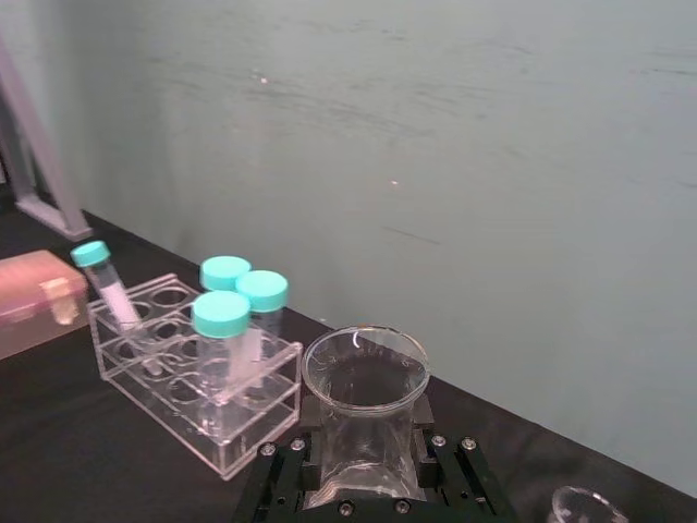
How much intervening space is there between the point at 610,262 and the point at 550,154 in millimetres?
175

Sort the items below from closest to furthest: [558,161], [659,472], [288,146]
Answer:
[558,161]
[659,472]
[288,146]

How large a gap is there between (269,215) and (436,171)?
0.415 m

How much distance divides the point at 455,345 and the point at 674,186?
429 millimetres

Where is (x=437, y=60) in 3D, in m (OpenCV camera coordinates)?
(0.137, -0.307, 0.647)

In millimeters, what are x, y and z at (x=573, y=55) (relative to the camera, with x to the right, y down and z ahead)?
(291, -267, 545)

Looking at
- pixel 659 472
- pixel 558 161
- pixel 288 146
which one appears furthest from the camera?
pixel 288 146

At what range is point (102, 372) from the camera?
1.187ft

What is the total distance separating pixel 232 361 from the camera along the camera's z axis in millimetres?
272

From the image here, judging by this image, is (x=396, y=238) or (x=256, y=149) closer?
(x=396, y=238)

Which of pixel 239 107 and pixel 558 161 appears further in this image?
pixel 239 107

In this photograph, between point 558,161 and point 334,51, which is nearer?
point 558,161

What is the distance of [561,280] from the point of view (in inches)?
25.70

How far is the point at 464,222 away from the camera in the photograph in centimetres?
71.2

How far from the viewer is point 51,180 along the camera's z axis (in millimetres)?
549

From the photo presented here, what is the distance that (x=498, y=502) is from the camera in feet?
0.370

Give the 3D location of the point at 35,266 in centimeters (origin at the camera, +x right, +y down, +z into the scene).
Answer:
(-30.1, 0.3, 41.1)

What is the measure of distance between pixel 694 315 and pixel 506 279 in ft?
0.807

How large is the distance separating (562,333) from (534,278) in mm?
102

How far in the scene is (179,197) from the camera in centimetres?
114.5

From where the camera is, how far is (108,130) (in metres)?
1.223

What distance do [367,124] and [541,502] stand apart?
62.0 centimetres

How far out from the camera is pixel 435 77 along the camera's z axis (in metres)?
0.658
